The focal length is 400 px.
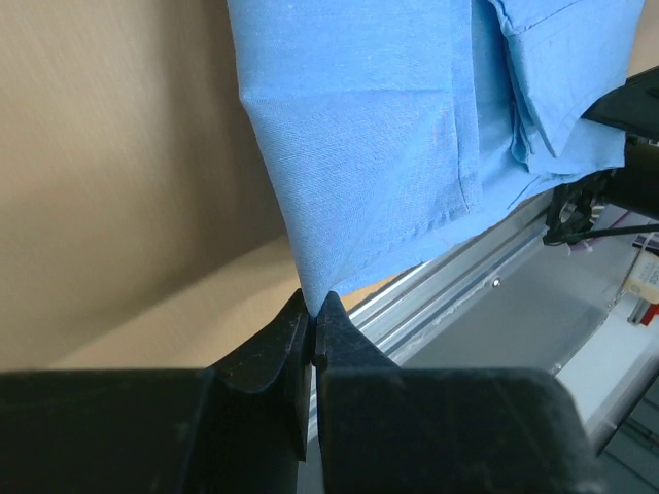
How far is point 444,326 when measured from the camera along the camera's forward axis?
0.333 m

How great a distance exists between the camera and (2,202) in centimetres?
10.6

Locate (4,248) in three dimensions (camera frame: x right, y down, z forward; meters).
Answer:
(-0.092, -0.001, 0.111)

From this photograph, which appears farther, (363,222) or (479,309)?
(479,309)

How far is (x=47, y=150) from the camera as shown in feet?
0.351

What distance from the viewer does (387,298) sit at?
257 mm

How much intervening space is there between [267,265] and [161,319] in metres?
0.048

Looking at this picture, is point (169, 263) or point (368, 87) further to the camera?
point (169, 263)

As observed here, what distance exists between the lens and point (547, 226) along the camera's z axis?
1.237 feet

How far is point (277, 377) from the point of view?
0.071 meters

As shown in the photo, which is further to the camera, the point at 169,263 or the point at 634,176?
the point at 634,176

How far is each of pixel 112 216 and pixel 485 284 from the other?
11.82 inches

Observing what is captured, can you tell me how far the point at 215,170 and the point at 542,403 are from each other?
0.130 metres

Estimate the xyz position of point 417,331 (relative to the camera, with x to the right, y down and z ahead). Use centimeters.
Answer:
(6.5, 6.0, 30.7)

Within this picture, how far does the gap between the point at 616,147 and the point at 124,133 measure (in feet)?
0.970

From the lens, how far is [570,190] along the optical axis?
0.352m

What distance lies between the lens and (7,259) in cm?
11.3
